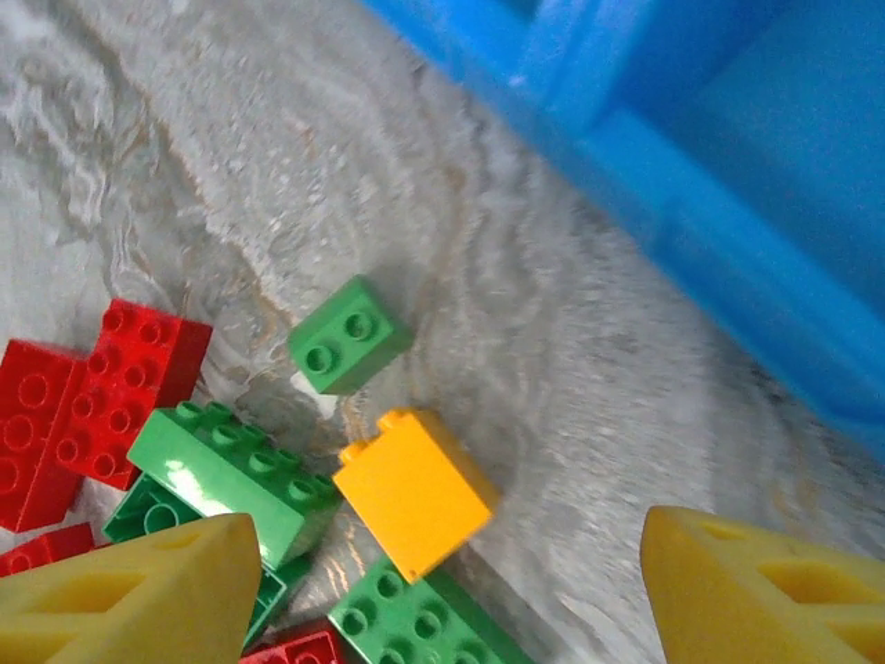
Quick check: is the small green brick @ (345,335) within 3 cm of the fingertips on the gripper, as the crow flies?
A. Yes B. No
B.
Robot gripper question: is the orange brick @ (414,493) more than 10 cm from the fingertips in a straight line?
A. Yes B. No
B.
